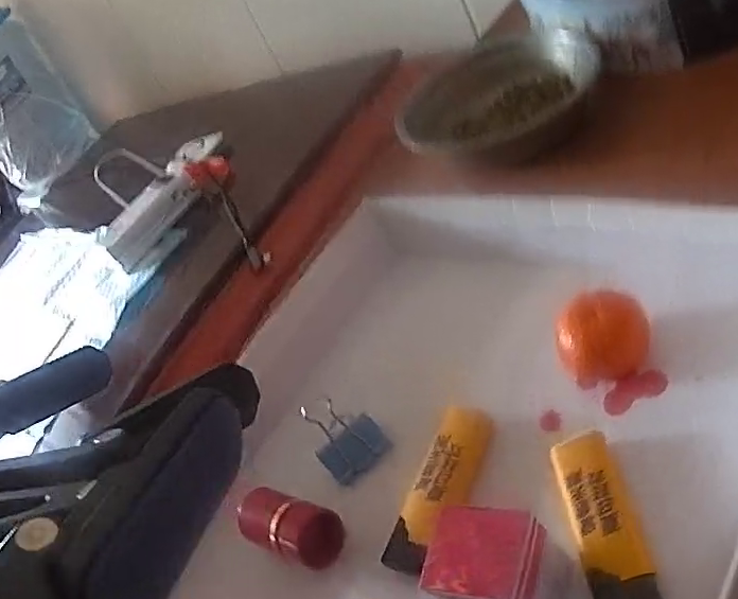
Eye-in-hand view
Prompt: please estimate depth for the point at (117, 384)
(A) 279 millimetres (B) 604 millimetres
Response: B

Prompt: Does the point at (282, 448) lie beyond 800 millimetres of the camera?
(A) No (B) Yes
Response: A

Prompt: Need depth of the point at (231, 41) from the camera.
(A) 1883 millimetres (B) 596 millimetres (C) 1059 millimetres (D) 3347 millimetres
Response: C

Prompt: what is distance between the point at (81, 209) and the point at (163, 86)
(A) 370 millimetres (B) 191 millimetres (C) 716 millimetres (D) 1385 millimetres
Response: A

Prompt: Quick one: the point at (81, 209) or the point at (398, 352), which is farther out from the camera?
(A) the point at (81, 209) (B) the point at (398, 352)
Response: A

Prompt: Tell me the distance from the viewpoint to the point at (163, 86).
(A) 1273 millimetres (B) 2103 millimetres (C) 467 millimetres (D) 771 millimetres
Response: A

